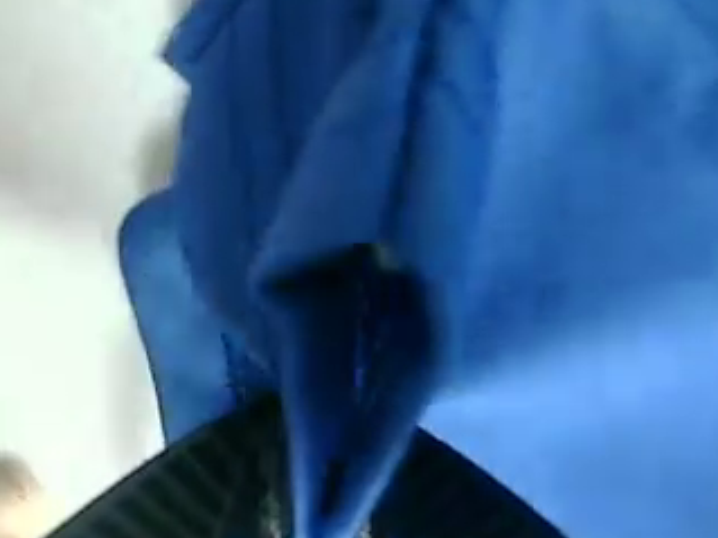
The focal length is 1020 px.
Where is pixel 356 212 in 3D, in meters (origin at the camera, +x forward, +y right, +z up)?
(0.120, 0.000, 0.007)

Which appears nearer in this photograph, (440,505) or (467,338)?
(440,505)

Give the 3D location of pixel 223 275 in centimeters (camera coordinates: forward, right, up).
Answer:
(13.3, -1.8, -0.1)

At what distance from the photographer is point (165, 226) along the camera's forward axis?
13.7cm

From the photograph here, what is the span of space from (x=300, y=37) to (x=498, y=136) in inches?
1.03

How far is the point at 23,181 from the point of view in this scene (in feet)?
0.46

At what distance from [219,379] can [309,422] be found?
0.03 meters

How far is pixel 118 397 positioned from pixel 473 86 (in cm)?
8.0

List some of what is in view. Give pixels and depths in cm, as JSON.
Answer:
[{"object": "blue shirt", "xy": [714, 145], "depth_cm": 11.9}]

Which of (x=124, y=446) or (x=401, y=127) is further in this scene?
(x=124, y=446)

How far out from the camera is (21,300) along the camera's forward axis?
153 mm

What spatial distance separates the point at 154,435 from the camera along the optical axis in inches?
6.50

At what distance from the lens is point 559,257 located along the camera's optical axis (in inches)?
5.03

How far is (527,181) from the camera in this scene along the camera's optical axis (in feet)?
0.41

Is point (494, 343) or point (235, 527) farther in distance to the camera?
point (494, 343)

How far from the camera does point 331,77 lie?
11.9cm

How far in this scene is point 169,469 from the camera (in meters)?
0.11

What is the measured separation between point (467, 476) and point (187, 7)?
0.06m
